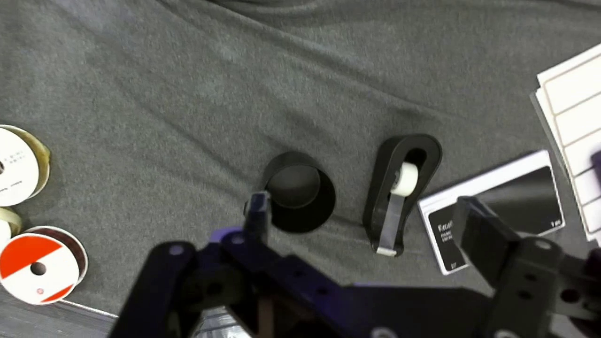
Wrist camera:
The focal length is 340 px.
Check whether the camera can see a black cup. (Y/N)
Answer:
Y.
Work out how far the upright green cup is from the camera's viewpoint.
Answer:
No upright green cup in view, so I can't say.
